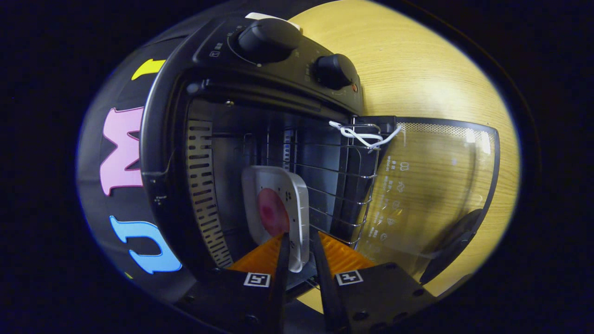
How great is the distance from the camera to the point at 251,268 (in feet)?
0.231

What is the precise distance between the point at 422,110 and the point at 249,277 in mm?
222

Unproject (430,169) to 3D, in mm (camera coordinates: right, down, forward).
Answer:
(133, -5, 114)

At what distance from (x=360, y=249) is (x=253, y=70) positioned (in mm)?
252

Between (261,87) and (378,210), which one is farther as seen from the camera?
(378,210)

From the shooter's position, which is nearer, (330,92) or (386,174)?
(330,92)

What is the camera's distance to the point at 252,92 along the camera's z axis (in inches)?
2.74

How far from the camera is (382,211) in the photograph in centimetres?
15.7

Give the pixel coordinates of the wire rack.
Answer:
(334, 181)

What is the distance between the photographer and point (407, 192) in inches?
5.28

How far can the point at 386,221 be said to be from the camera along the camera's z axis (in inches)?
6.07

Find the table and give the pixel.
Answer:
(417, 69)

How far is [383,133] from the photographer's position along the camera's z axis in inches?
4.58

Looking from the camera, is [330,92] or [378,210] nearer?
[330,92]

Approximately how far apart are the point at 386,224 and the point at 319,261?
113 millimetres

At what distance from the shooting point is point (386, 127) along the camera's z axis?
11.4 centimetres

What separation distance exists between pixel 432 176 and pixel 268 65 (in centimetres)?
17.8

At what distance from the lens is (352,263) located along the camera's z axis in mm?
79

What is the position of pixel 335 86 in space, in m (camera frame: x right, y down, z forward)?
(0.027, -0.078, 0.100)
